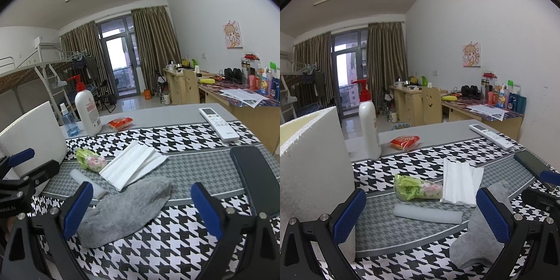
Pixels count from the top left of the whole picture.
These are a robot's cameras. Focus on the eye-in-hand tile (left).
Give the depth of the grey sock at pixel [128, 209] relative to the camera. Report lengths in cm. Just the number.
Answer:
16.2
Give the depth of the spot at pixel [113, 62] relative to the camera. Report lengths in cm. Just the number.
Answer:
341.2
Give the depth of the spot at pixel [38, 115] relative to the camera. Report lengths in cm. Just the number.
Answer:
23.6
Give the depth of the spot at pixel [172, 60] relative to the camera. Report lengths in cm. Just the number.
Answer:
309.0
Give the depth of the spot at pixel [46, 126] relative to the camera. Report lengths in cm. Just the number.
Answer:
26.4
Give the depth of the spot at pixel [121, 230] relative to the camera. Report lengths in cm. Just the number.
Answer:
14.2
